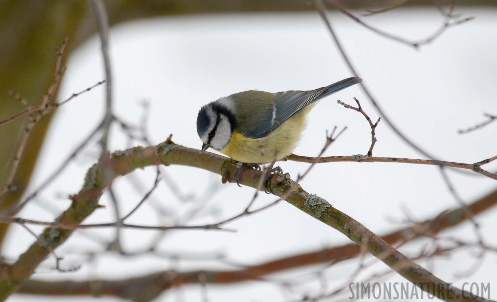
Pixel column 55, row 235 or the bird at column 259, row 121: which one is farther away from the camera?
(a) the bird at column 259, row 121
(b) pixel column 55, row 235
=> a
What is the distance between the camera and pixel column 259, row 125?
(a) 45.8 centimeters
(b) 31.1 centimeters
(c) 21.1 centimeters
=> b
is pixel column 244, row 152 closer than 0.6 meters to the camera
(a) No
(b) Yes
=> b
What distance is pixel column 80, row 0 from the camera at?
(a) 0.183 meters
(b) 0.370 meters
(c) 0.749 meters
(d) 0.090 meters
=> b
